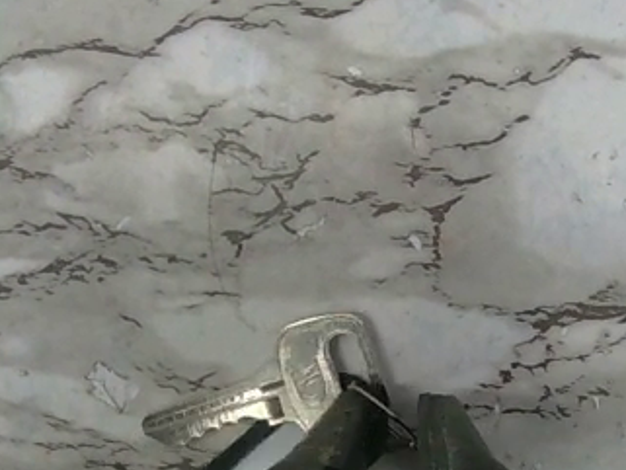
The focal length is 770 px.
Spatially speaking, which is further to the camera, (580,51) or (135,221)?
(135,221)

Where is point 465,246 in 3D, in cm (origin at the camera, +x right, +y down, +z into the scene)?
(3.0, 0.2, 14.9)

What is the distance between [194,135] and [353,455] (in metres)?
0.077

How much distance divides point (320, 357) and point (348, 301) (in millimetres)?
13

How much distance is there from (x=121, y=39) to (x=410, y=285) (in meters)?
0.076

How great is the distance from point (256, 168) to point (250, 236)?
0.045 feet

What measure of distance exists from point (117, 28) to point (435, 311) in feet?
0.281

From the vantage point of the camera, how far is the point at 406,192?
152 mm

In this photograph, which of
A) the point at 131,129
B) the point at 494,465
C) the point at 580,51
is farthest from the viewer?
the point at 131,129

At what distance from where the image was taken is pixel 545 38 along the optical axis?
0.473 feet

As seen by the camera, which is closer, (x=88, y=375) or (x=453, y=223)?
(x=453, y=223)

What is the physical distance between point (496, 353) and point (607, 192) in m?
0.038

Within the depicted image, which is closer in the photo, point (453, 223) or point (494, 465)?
point (494, 465)

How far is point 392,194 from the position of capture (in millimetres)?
153

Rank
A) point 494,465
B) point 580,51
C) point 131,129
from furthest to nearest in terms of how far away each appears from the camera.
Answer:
1. point 131,129
2. point 580,51
3. point 494,465

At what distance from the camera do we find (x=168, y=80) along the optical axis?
16.4cm

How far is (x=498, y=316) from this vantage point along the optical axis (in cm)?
14.8

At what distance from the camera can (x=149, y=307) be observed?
0.167 metres

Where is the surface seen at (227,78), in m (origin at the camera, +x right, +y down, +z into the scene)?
(-0.016, -0.031, 0.161)

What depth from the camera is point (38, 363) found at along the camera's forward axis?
174 mm

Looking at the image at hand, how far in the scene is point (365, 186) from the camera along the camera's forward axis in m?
0.154

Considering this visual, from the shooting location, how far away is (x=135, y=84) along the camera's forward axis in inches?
6.52

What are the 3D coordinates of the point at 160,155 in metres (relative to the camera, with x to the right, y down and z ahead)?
(-0.030, -0.016, 0.165)
